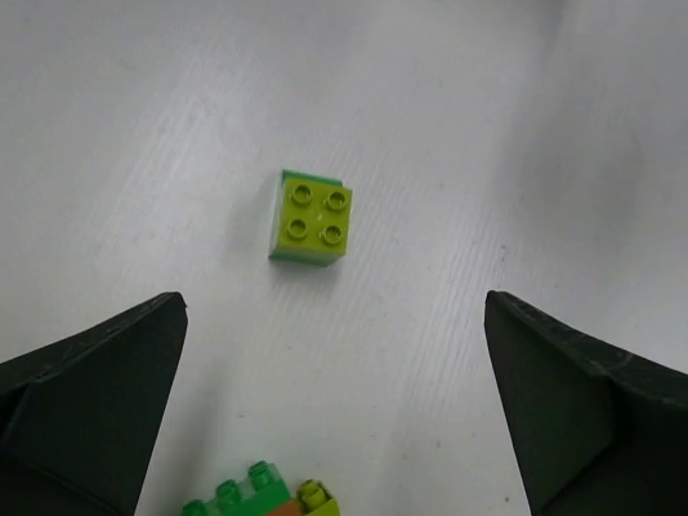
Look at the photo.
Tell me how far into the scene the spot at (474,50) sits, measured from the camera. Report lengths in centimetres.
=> Looks like 31.5 cm.
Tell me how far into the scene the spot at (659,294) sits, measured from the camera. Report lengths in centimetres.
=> Looks like 31.8 cm.
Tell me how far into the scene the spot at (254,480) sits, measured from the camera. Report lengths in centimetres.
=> Looks like 21.8 cm.
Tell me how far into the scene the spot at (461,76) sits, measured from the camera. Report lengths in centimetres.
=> Looks like 30.9 cm.
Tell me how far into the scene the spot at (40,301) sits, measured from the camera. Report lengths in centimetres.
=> Looks like 23.0 cm.
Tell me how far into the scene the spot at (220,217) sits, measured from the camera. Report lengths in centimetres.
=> Looks like 25.7 cm.
